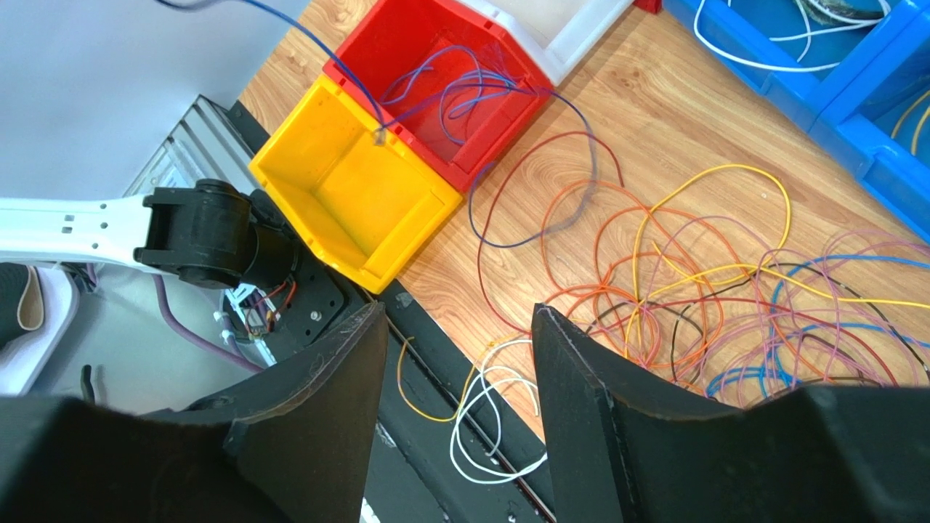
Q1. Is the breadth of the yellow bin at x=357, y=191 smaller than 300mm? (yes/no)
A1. Yes.

